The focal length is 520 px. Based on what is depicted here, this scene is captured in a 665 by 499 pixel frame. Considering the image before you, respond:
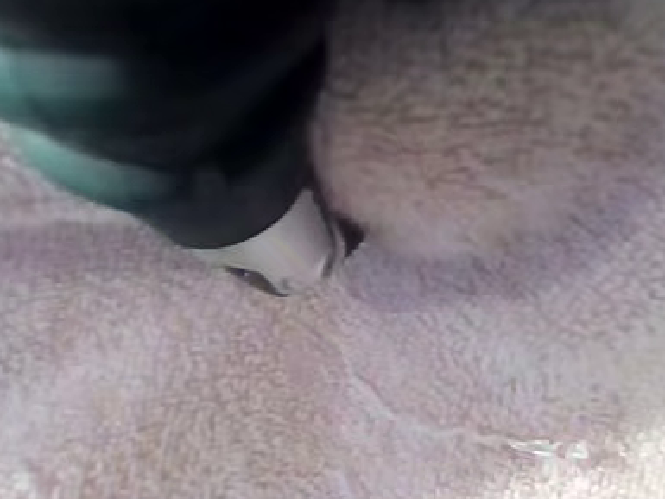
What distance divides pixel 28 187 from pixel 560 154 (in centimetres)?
9.9

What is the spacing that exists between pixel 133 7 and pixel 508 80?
0.07 m

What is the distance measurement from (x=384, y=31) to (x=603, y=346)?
7.1 centimetres

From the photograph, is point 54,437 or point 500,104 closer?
point 500,104

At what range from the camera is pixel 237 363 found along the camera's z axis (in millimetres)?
106

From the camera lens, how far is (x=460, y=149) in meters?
0.09

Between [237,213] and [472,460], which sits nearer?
[237,213]

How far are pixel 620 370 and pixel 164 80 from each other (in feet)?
0.31

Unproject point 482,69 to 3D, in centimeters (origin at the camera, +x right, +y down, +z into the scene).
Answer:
(2.6, -3.1, 8.7)

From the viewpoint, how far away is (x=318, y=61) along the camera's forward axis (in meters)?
0.06

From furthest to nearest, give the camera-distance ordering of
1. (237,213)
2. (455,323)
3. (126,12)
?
(455,323) > (237,213) > (126,12)

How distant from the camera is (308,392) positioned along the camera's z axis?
10.6 cm

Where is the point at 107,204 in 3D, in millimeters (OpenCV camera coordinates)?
(-27, -5, 65)

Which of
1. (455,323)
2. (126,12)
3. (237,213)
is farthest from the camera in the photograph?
(455,323)

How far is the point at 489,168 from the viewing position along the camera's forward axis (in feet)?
0.29

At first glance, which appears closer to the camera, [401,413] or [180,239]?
[180,239]

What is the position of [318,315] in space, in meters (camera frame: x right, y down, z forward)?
(-0.002, 0.013, 0.105)

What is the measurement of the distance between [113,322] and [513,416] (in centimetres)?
8.1

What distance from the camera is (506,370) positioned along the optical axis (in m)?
0.10

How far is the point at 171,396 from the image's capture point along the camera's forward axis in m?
0.11

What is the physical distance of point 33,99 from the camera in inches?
1.91

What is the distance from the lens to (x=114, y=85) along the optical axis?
0.05 metres

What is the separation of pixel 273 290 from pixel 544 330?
51mm
